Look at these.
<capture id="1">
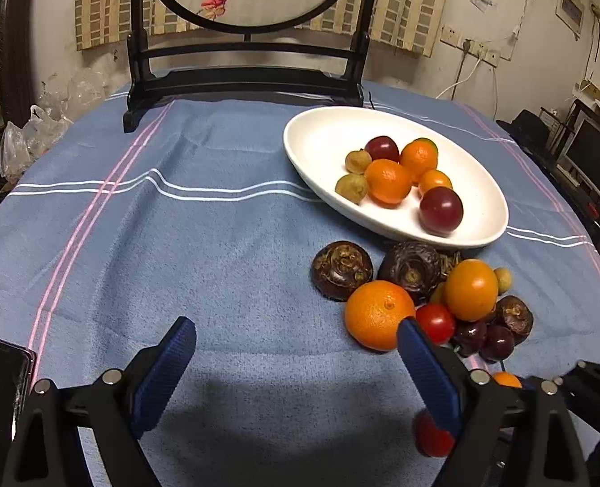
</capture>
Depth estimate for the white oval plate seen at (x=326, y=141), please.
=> 0.304m.
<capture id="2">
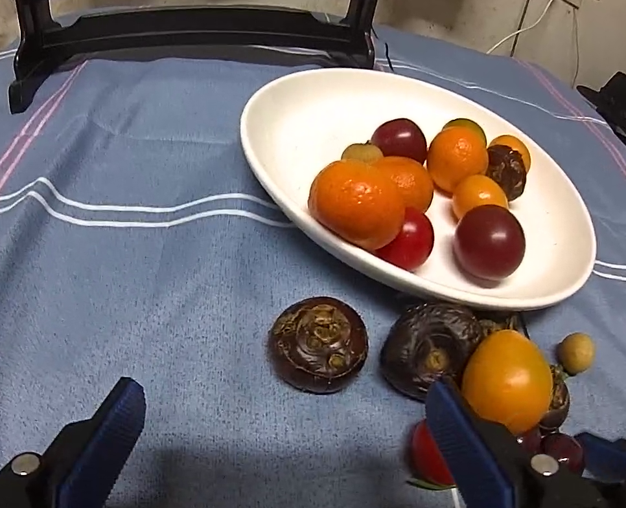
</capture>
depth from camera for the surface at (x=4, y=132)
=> 0.247m.
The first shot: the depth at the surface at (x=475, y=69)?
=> 0.869m.
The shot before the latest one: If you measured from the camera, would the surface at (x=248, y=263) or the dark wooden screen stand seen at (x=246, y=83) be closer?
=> The surface at (x=248, y=263).
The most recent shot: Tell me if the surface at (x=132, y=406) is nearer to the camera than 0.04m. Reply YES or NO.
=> NO.
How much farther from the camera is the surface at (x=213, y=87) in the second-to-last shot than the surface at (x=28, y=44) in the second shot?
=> 0.084m.
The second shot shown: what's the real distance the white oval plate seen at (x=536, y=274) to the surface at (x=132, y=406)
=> 0.232m.
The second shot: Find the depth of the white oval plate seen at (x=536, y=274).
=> 0.223m.
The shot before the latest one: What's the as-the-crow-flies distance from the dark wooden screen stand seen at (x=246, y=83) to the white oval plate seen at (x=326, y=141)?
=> 0.179m.
